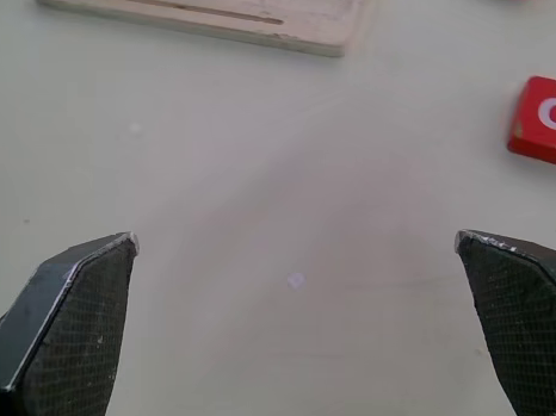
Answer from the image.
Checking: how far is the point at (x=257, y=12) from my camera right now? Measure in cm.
22.3 cm, roughly.

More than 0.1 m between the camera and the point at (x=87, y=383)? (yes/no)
No.

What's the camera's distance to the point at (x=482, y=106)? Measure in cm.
Somewhere near 18.8 cm.

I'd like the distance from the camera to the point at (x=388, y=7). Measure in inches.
I'd estimate 8.6 in.

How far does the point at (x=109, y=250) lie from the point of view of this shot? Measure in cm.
8.3 cm.

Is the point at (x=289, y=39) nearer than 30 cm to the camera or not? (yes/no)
Yes.

